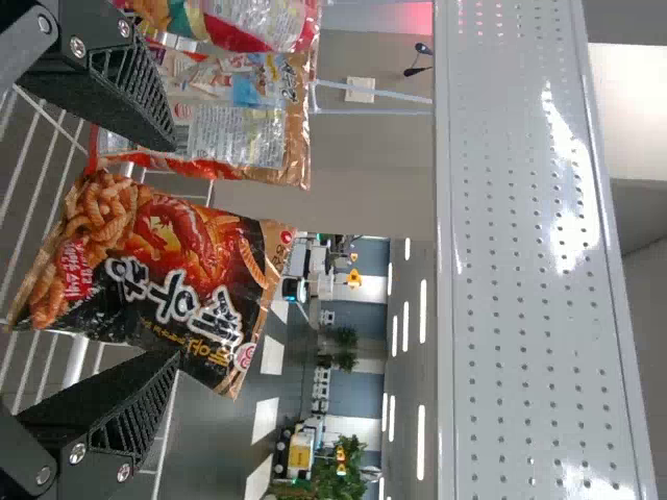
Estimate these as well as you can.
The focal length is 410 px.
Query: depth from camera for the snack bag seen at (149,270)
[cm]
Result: 35 centimetres
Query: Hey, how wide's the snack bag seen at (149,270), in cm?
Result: 13 centimetres
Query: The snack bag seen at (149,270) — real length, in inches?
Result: 8 inches
